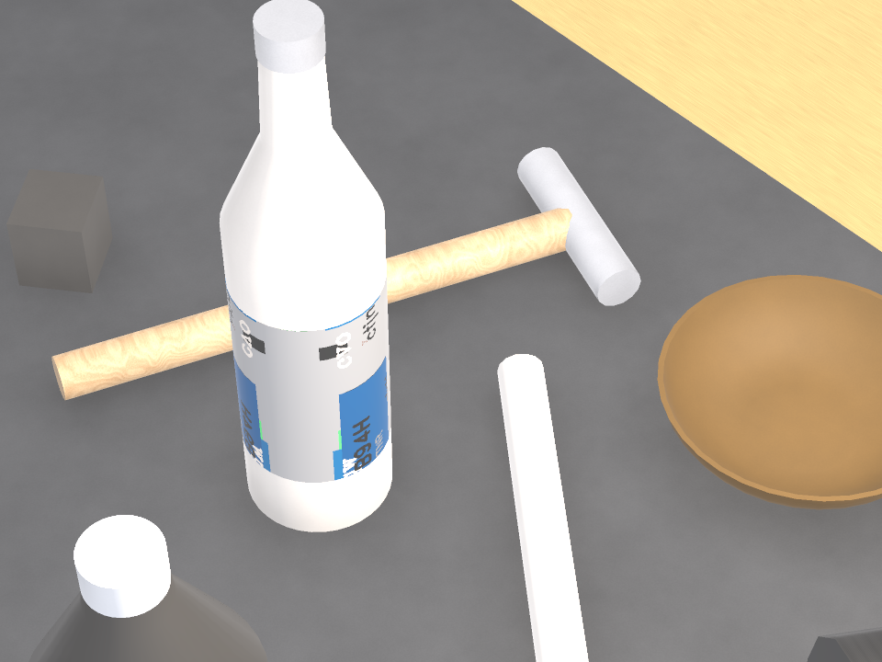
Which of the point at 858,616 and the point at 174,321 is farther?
the point at 174,321

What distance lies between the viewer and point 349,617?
3.451 feet

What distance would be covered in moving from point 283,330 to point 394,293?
0.689 ft

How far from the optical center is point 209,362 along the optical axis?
1.168 metres

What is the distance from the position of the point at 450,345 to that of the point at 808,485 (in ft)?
0.696

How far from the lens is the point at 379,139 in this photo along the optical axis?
4.244 ft

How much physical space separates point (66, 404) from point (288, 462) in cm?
16.2

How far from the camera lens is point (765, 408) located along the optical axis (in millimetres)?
1139

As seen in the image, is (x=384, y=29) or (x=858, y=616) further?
(x=384, y=29)

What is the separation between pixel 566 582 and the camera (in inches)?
40.81

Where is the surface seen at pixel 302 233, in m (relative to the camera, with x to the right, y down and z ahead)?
(-0.061, -0.043, 0.944)

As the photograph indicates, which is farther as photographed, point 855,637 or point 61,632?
point 855,637

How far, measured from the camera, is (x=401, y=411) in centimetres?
114.4

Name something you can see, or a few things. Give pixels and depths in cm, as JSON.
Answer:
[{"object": "hammer", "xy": [405, 279], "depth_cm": 118.3}]

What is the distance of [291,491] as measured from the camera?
1.067 meters

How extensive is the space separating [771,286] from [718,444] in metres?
0.099

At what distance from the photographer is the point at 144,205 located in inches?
49.37

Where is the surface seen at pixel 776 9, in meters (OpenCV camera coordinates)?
(0.383, -0.366, 2.430)
